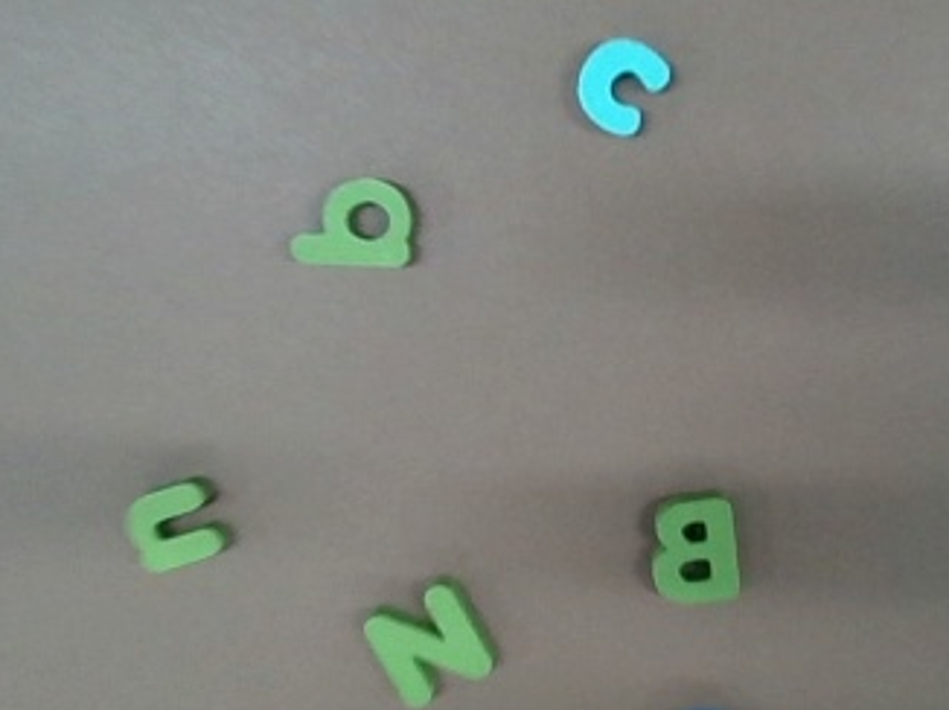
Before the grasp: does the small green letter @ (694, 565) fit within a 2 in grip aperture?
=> yes
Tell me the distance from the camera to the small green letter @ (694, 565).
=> 13.3 in
